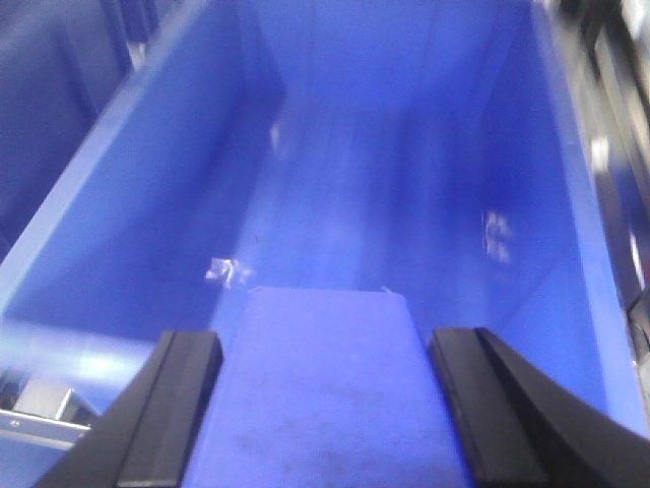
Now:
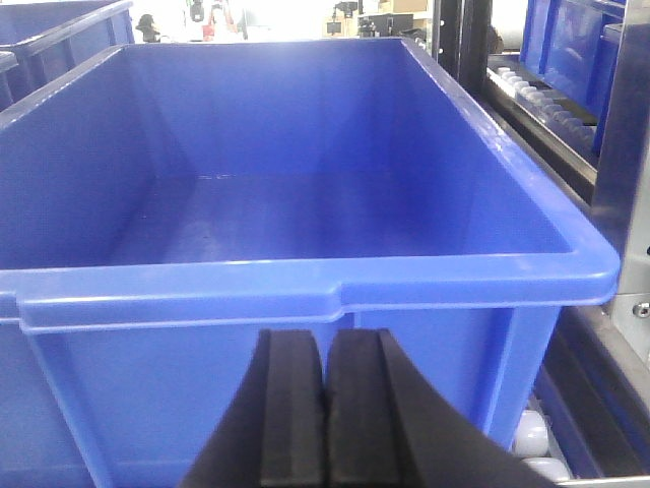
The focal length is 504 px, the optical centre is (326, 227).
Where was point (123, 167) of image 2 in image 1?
[219, 92]
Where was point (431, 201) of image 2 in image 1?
[510, 214]
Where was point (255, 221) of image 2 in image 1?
[336, 166]
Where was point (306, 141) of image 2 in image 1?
[401, 78]
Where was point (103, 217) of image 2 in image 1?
[200, 153]
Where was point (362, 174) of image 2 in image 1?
[451, 121]
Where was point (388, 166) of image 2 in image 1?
[480, 118]
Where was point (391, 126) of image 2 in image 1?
[495, 82]
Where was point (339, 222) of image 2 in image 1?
[416, 185]
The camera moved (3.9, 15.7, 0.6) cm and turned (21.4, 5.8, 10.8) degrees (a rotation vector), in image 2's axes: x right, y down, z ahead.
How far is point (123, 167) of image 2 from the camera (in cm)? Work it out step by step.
Match in image 1: (219, 92)
Lens distortion: small
Corrected for the turn = (219, 92) rotated by (-21.4, -5.8, -10.8) degrees = (161, 309)
Parallax in y = 309 - 167 = 142 px
Pixels from centre = 309 - 227 = 82 px
Depth = (focal length * move down - pixels from centre * move ahead) / parallax = (504 * 15.7 - 82 * 0.6) / 142 = (7912.8 - 49.2) / 142 = 7863.6 / 142 = 55.4 cm
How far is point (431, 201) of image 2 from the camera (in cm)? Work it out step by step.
Match in image 1: (510, 214)
Lens distortion: small
Corrected for the turn = (510, 214) rotated by (-21.4, -5.8, -10.8) degrees = (474, 375)
Parallax in y = 375 - 201 = 174 px
Pixels from centre = 375 - 227 = 148 px
Depth = (focal length * move down - pixels from centre * move ahead) / parallax = (504 * 15.7 - 148 * 0.6) / 174 = (7912.8 - 88.8) / 174 = 7824 / 174 = 45.0 cm
